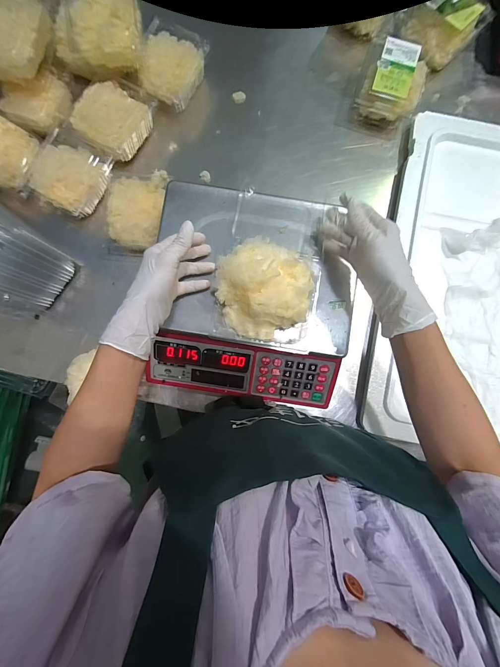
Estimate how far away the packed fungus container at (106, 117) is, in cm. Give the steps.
Edges: (80, 96), (145, 142)
Actual size ~ 14.0 cm
Size in the image = sqrt((145 - 80)**2 + (142 - 96)**2) = 80 px
Focal length ~ 290 px
Depth = focal length * actual size / size in the image = 290 * 14.0 / 80 = 50.8 cm
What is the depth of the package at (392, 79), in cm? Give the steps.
Edges: (404, 40), (378, 126)
Actual size ~ 16.1 cm
Size in the image = sqrt((404 - 378)**2 + (126 - 40)**2) = 90 px
Depth = focal length * actual size / size in the image = 290 * 16.1 / 90 = 51.9 cm
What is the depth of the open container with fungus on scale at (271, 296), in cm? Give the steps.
Edges: (264, 239), (264, 341)
Actual size ~ 13.1 cm
Size in the image = 341 - 239 = 102 px
Depth = focal length * actual size / size in the image = 290 * 13.1 / 102 = 37.2 cm
